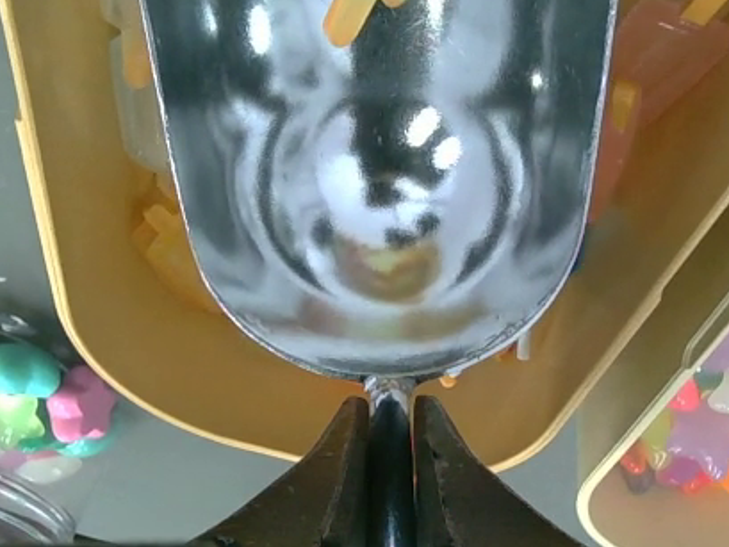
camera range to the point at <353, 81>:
91mm
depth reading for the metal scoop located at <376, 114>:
94mm
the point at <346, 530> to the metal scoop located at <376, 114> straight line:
54mm
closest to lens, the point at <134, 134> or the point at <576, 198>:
the point at <576, 198>
